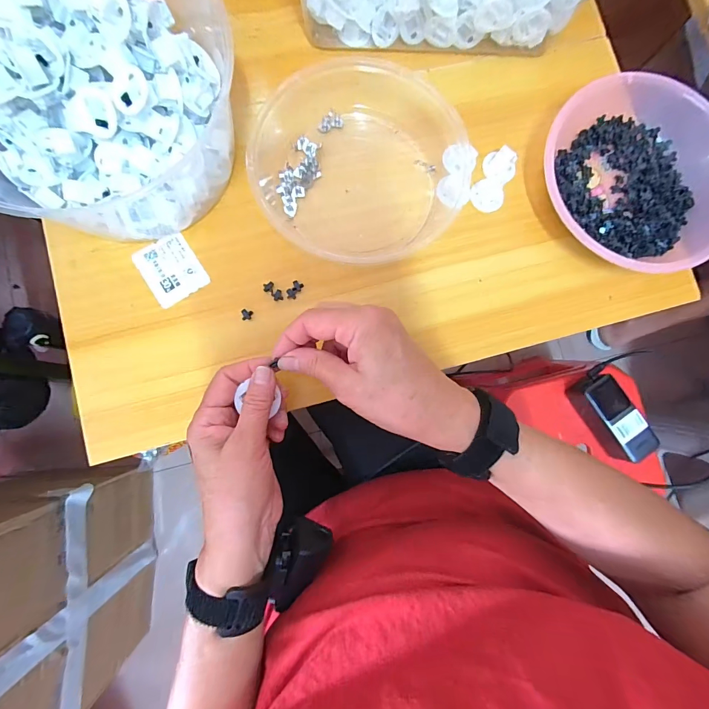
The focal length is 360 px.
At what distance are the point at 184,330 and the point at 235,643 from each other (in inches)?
9.50

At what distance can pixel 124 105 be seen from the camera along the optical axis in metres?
0.280

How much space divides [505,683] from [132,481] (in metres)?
0.737

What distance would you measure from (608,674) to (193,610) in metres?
0.230

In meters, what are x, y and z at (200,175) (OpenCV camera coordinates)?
(-0.134, -0.156, 0.315)

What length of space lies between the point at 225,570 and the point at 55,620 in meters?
0.489

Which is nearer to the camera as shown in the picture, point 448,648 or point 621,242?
point 448,648

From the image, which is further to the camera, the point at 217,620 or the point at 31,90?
the point at 31,90

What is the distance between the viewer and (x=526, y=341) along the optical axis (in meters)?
0.361

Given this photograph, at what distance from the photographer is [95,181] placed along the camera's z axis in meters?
0.316

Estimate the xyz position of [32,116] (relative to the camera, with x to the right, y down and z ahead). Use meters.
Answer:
(-0.259, -0.192, 0.291)

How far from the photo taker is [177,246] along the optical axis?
0.338m

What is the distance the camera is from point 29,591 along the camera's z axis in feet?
1.524

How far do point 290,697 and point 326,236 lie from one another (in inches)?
13.89

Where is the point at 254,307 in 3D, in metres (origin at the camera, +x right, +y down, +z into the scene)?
(-0.092, -0.044, 0.333)

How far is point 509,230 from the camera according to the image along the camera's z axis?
1.185 ft

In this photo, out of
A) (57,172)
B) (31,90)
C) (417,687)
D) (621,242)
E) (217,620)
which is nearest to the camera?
(417,687)

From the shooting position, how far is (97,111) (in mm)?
283

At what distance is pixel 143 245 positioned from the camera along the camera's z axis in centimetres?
33.4

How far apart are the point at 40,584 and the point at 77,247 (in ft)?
1.523

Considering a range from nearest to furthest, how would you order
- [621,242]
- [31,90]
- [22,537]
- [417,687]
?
[417,687] → [31,90] → [621,242] → [22,537]

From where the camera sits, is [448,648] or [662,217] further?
[662,217]

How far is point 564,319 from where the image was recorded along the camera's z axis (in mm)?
366
